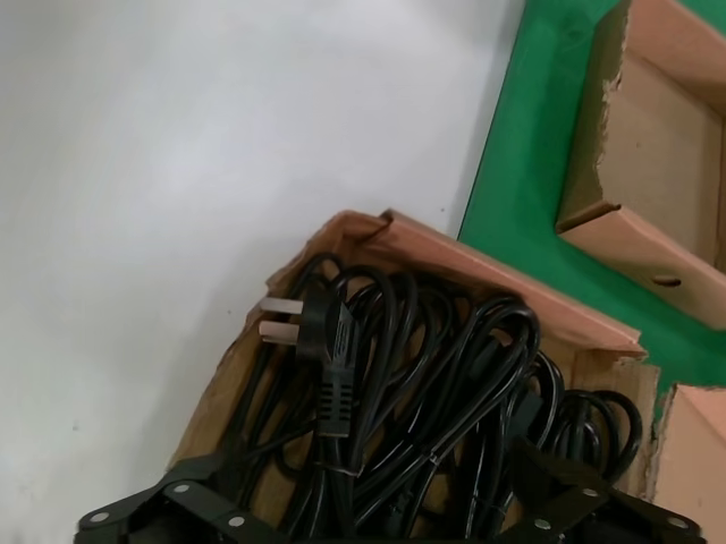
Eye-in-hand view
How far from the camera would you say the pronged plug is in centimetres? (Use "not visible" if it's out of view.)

approx. 19.9 cm

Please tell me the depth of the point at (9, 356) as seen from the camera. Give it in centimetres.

approx. 19.8 cm

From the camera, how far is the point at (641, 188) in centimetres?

approx. 37.7 cm

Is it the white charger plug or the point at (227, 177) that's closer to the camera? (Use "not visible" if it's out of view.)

not visible

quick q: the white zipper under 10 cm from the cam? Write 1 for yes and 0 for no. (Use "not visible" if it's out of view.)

not visible

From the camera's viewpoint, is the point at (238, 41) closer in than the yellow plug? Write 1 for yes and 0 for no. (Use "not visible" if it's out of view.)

not visible

